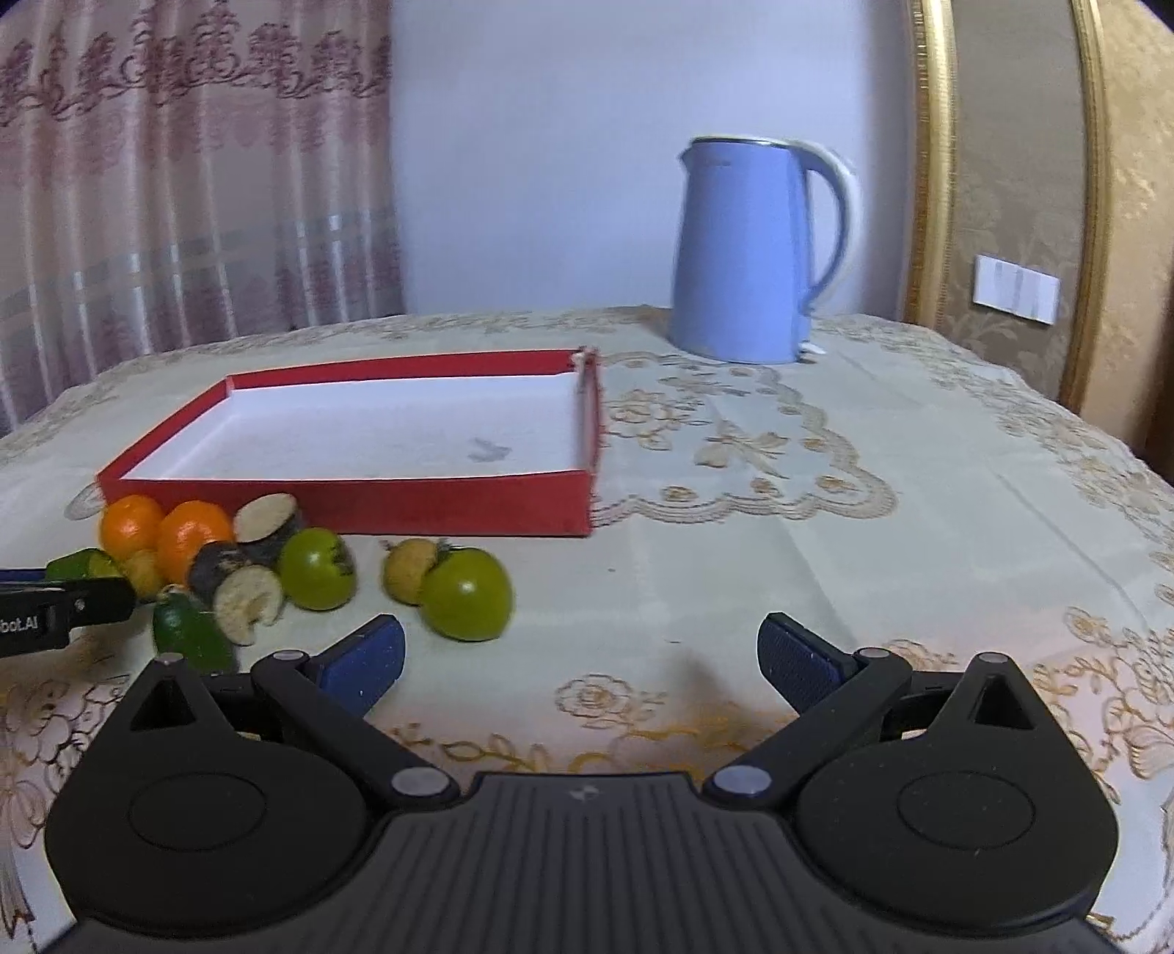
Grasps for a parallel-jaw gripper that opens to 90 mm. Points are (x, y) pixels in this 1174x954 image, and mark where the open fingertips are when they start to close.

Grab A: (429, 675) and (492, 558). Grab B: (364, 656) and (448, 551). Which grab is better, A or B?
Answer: A

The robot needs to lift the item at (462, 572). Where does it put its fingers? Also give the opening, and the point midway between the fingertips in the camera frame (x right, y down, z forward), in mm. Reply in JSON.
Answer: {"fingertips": [[396, 614], [544, 615]], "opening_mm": 58, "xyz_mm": [-44, 49, 204]}

